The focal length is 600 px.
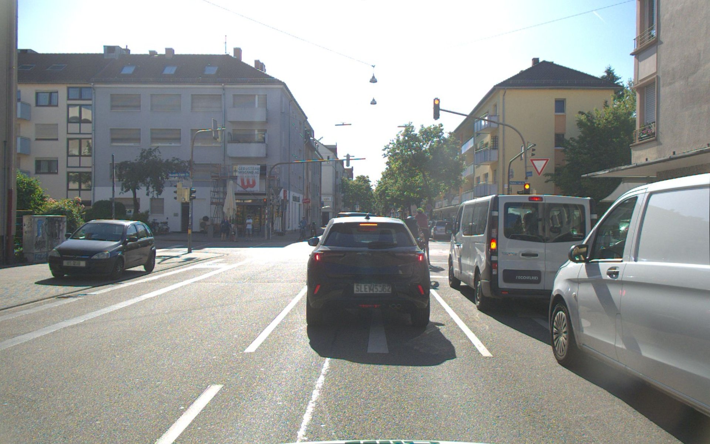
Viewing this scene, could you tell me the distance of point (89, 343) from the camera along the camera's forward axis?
7.33m

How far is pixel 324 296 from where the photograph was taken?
814 cm

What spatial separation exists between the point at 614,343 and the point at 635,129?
1538 centimetres

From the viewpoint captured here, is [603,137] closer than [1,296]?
No

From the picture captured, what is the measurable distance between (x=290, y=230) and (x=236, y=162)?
876cm

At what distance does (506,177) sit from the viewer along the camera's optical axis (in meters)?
50.3

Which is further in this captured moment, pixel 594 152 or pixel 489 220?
pixel 594 152

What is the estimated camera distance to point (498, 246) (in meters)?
9.76

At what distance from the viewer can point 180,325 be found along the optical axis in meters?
8.71

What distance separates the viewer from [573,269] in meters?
6.53

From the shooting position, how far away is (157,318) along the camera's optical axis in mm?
9287

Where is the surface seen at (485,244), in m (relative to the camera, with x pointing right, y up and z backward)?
(2.15, -0.43, -10.26)

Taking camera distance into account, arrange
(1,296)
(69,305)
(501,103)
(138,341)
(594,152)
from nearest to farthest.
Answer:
(138,341) < (69,305) < (1,296) < (594,152) < (501,103)

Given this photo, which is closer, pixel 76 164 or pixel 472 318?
pixel 472 318

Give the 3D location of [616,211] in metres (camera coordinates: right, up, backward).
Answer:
(2.48, 0.06, -5.79)

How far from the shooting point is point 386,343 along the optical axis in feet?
24.1

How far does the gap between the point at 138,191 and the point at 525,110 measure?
33.5 meters

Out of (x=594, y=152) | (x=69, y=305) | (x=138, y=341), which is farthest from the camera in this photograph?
(x=594, y=152)

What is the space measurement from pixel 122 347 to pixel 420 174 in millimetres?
56783

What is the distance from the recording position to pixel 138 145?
5121 centimetres

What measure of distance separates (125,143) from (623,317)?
5156cm

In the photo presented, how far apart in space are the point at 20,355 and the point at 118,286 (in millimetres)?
7278

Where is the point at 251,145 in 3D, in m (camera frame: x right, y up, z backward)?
(-9.03, 5.76, -49.39)
